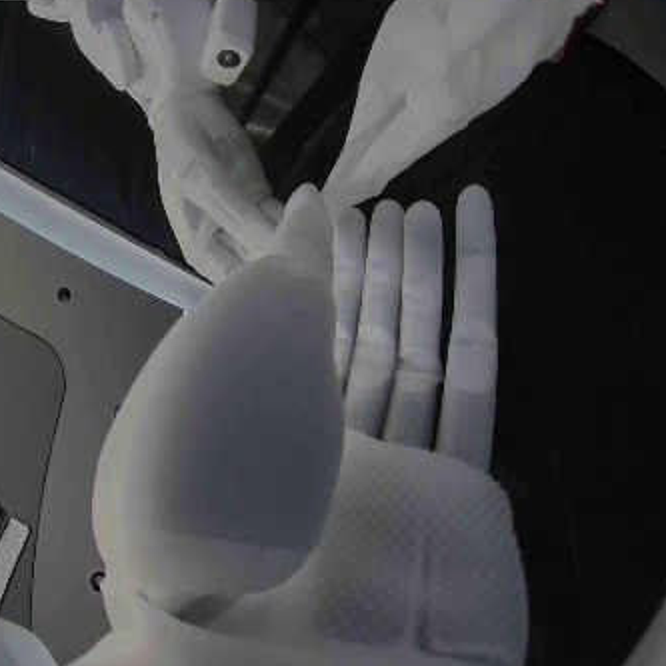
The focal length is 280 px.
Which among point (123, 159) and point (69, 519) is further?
point (123, 159)

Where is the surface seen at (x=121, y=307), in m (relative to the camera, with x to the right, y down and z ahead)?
(-1.083, -0.083, 1.117)

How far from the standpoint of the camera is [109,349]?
1.014 metres

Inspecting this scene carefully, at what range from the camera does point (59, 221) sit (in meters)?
0.894

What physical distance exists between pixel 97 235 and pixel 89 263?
166 mm

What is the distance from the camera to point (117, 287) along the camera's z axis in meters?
1.119

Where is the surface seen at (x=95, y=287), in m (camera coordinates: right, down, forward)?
(-1.189, -0.158, 1.014)

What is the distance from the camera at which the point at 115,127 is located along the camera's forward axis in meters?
0.786

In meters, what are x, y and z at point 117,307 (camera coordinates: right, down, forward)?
(-1.094, -0.081, 1.097)

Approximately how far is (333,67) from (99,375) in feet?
4.874

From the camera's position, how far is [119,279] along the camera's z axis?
1.136 m

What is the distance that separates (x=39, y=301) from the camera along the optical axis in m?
0.748

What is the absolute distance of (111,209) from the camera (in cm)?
109.1

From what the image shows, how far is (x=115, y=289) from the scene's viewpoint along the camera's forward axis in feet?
3.631

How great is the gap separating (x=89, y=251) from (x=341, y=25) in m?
1.496

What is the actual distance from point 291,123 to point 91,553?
1691 millimetres

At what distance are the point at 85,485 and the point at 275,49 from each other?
1619mm

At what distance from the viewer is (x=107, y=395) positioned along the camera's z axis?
0.954 metres

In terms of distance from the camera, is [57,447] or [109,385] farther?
[109,385]

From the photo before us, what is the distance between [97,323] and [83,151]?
27.65 inches
